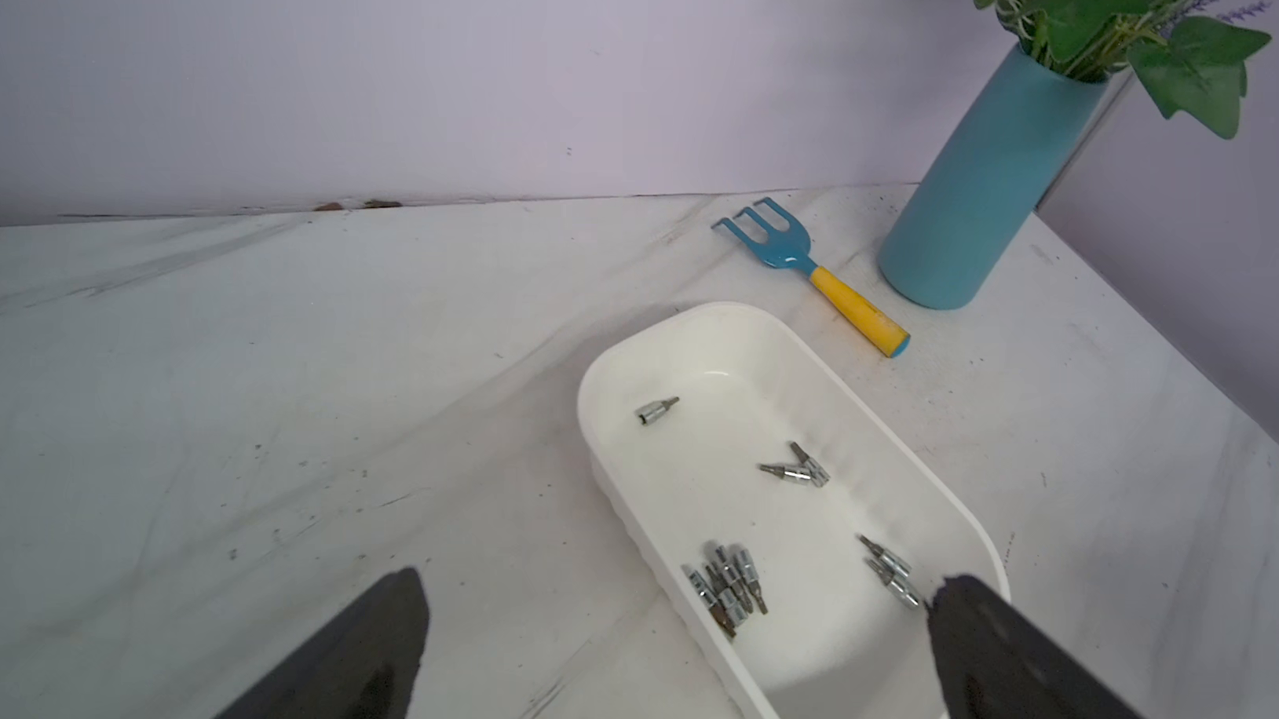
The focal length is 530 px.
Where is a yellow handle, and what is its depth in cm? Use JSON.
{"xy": [889, 336], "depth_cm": 45.8}
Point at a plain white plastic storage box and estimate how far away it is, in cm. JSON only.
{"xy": [826, 669], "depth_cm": 29.7}
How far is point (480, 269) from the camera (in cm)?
45.4
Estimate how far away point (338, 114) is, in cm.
42.5
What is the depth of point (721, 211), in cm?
56.8
